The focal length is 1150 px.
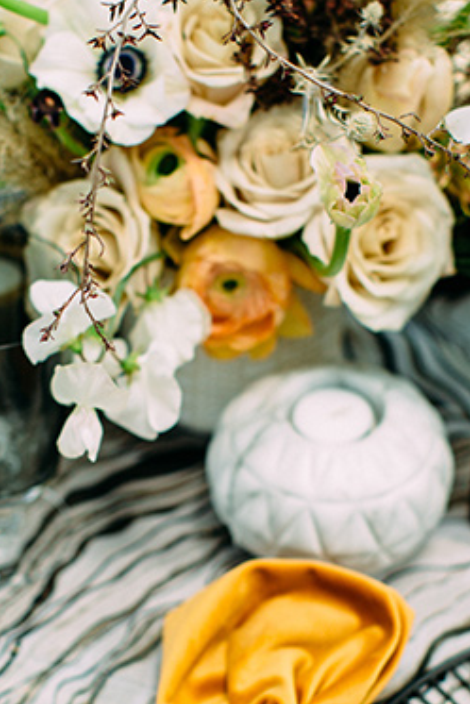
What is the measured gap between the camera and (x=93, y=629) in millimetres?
655

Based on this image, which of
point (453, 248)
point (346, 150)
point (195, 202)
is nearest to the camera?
point (346, 150)

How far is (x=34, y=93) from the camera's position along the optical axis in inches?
26.1

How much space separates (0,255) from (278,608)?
266 mm

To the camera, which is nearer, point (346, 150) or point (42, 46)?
point (346, 150)

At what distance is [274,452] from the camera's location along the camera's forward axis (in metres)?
0.64

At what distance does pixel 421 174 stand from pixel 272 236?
0.09 m

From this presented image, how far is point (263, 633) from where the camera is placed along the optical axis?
1.89 ft

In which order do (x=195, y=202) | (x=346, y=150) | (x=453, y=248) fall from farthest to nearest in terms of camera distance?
1. (x=453, y=248)
2. (x=195, y=202)
3. (x=346, y=150)

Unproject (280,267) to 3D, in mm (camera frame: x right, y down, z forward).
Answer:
(25, -47, 660)

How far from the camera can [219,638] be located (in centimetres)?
59

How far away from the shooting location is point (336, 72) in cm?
65

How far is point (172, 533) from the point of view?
72 cm

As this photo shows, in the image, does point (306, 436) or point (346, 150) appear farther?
point (306, 436)

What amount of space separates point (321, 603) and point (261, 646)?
4cm

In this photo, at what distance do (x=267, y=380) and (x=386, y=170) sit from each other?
0.46ft

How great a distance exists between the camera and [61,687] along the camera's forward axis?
0.62 meters

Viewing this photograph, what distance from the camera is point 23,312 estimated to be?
691mm

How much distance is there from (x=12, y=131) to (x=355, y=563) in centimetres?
31

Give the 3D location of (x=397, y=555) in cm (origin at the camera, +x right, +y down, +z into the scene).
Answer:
(9, 12, 65)

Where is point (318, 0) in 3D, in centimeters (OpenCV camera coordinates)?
(4, -19, 64)

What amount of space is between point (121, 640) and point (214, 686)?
90mm
